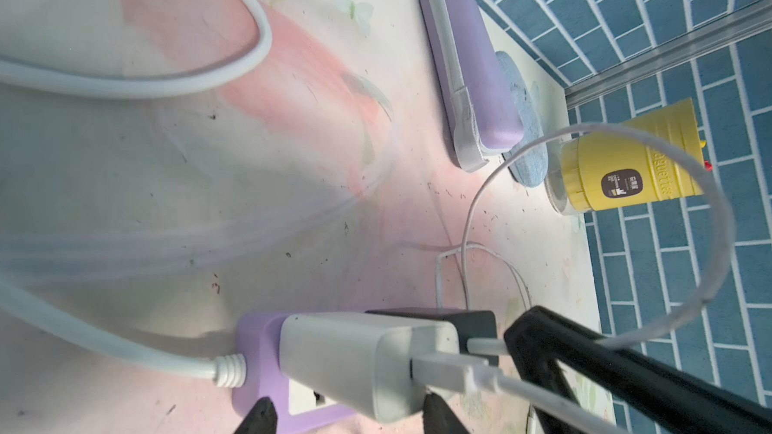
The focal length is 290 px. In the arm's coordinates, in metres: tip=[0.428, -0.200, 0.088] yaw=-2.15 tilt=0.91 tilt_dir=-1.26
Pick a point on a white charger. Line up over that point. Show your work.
White charger: at (365, 361)
Spot straight below the gripper: (348, 399)
Gap right in the picture: about 0.000 m
Gap up in the picture: about 0.012 m
Picture right, in the arm's axes = (cos(yaw), sin(yaw)) = (cos(-2.15), sin(-2.15)) = (-0.547, -0.837)
Picture up, in the arm's axes = (-sin(yaw), cos(yaw)) = (0.837, -0.547)
Move = gap right * picture right + gap up * picture up = 0.000 * (-0.547, -0.837) + 0.012 * (0.837, -0.547) = (0.010, -0.007) m
Goal = tip + move = (0.428, -0.200) + (0.010, -0.007) = (0.438, -0.207) m
Distance to move = sqrt(0.010^2 + (-0.007)^2) = 0.012 m
Lined up to begin with (within 0.02 m)? 0.012 < 0.02, so yes
